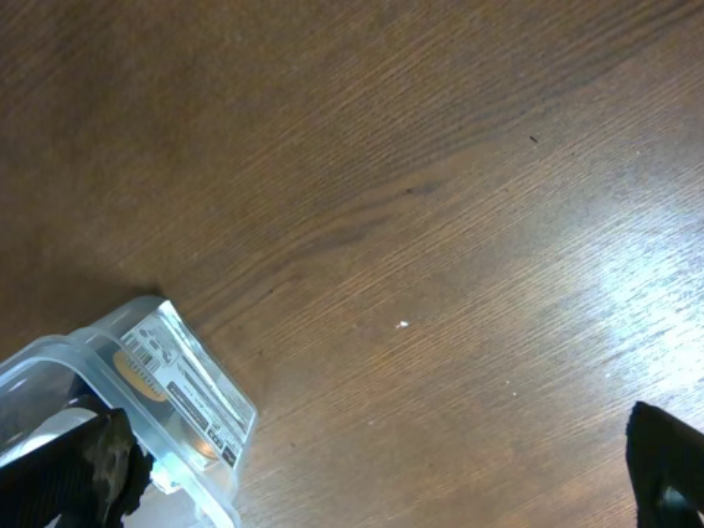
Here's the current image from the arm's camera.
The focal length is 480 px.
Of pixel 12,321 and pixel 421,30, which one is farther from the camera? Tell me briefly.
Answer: Of pixel 421,30 and pixel 12,321, the one sitting further away is pixel 12,321.
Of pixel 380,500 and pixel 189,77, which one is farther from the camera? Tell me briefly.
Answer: Of pixel 189,77 and pixel 380,500, the one sitting further away is pixel 380,500.
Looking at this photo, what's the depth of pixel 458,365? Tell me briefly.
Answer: From the viewpoint of this photo, pixel 458,365 is 11.8 in away.
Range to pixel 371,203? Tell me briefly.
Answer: From the lens, pixel 371,203 is about 10.9 in away.
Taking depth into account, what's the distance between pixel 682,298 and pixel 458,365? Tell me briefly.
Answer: Straight-line distance, pixel 682,298 to pixel 458,365: 5.5 in.
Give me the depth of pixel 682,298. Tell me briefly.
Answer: In camera coordinates, pixel 682,298 has a depth of 11.0 in.
